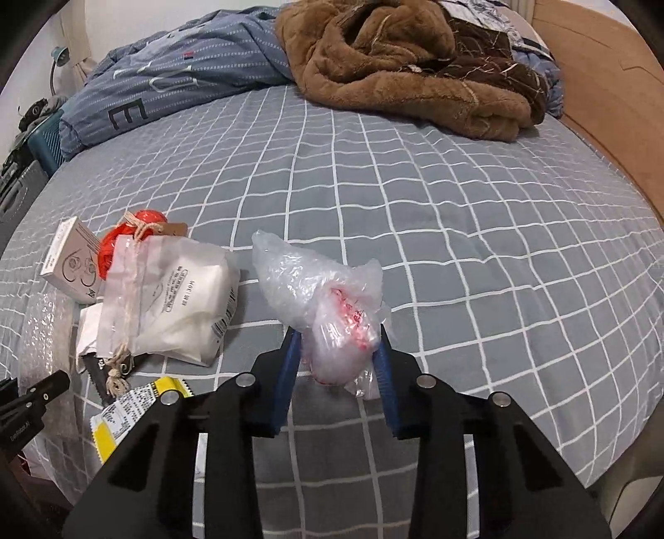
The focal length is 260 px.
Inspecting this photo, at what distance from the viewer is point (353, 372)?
0.338 ft

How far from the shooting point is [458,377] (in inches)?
5.94

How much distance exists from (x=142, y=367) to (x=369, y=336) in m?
0.178

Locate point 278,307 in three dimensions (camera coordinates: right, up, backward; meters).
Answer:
(-0.027, -0.017, -0.113)

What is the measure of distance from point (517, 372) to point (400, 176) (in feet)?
0.761

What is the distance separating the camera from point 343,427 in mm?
131

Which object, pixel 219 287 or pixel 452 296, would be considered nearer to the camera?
pixel 219 287

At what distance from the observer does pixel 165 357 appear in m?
0.152

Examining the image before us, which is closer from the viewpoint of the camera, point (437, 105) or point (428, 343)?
point (428, 343)

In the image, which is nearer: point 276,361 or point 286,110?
point 276,361

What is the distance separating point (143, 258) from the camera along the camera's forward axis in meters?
0.158

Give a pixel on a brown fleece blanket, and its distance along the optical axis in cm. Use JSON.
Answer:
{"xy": [415, 62], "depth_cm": 38.9}

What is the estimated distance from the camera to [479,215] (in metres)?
0.236

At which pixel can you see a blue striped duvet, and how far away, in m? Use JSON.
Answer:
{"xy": [174, 86], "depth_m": 0.459}

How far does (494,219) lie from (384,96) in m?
0.288

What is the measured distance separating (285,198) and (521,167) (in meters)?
0.351

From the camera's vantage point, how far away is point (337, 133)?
35.0 centimetres

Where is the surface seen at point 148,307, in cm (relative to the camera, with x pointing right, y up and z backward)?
(-13.5, -2.7, -14.4)

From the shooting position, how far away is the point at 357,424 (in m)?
0.132
